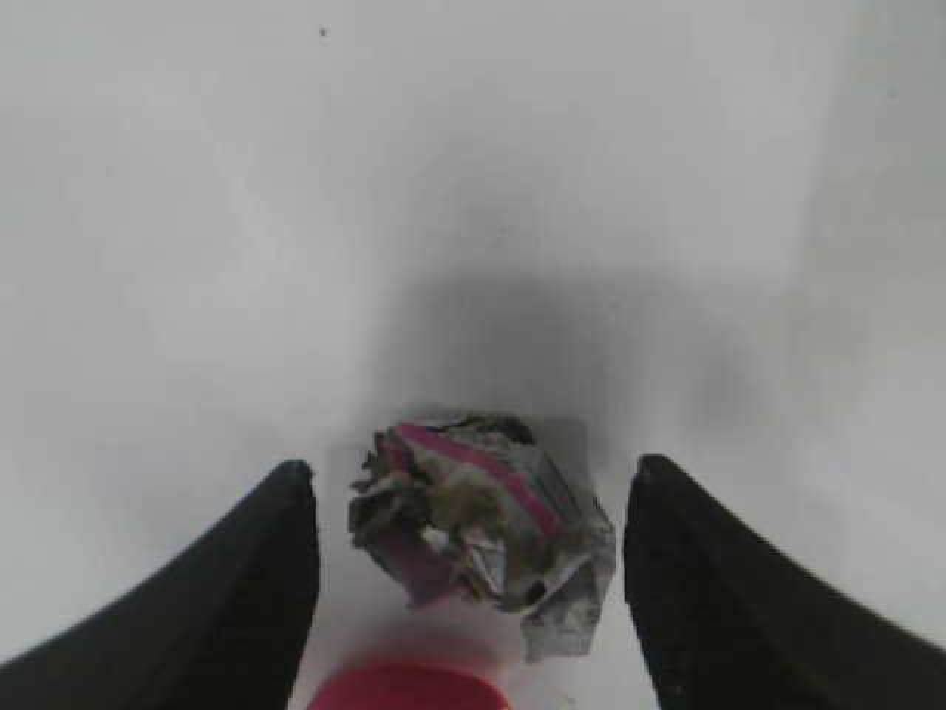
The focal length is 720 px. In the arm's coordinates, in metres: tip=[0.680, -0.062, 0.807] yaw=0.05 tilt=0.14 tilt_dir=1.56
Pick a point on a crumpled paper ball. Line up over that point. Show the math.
Crumpled paper ball: at (481, 525)
Spot straight below the gripper: (468, 479)
Error right in the image ≈ 0.001 m
Error up in the image ≈ 0.001 m
Image right, in the arm's axes = (cos(yaw), sin(yaw)) = (cos(0.05), sin(0.05)) = (0.999, 0.050)
Image up, in the arm's axes = (-sin(yaw), cos(yaw)) = (-0.050, 0.999)
Move = error right · image right + error up · image up = 0.001 · (0.999, 0.050) + 0.001 · (-0.050, 0.999) = (0.001, 0.001) m
Target = tip + move = (0.680, -0.062) + (0.001, 0.001) = (0.681, -0.061) m
Distance to move = √(0.001² + 0.001²) = 0.001 m
Already lined up (within 0.02 m)? 0.001 < 0.02, so yes
